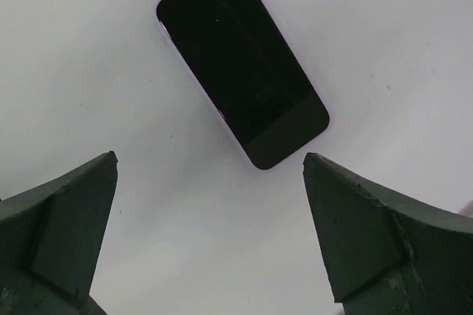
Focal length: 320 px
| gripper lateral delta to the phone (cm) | 2.3 to the right |
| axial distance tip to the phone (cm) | 10.3 |
